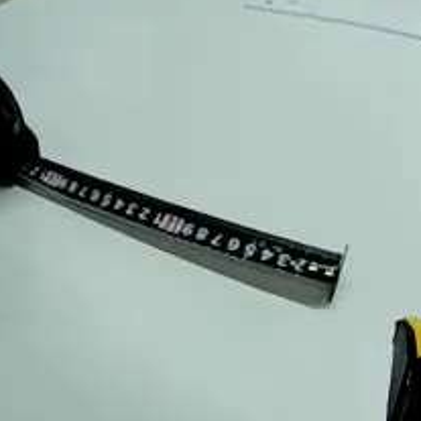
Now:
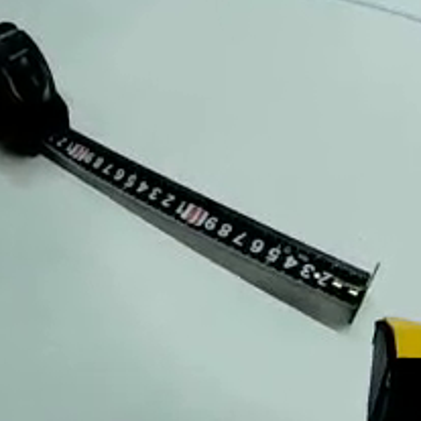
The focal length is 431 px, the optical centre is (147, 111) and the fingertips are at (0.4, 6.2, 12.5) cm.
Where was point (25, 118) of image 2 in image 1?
out of view
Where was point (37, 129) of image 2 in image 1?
[11, 160]
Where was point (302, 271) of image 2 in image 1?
[278, 261]
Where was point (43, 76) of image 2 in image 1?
[13, 109]
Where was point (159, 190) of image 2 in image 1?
[135, 205]
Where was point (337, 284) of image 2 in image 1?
[312, 268]
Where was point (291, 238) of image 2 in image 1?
[265, 233]
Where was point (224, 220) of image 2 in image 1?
[200, 225]
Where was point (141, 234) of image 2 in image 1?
[120, 247]
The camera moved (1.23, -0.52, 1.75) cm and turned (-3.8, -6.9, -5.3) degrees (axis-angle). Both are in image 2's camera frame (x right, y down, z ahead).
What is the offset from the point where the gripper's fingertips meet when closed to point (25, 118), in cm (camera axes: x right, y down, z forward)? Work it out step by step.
Match in image 1: out of view, so can't triangulate
Estimated depth ~ 29.5 cm
Right of the camera ~ -8.6 cm
Down from the camera ~ 0.5 cm
From the fingertips = (right, down, depth) - fingertips = (-8.6, 0.5, 29.5) - (0.4, 6.2, 12.5) = (-9.0, -5.7, 17.0) cm
Between the fingers? no
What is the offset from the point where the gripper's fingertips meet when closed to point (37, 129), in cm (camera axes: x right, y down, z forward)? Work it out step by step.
Match in image 1: (11, 160)
Lens distortion: too large to triangulate
Estimated depth ~ 30.1 cm
Right of the camera = (x - centre x) * depth / focal length = (37 - 147) * 30.1 / 431 = -7.7 cm
Down from the camera = (y - centre y) * depth / focal length = (129 - 111) * 30.1 / 431 = 1.3 cm
From the fingertips = (right, down, depth) - fingertips = (-7.7, 1.3, 30.1) - (0.4, 6.2, 12.5) = (-8.1, -4.9, 17.6) cm
Between the fingers? no
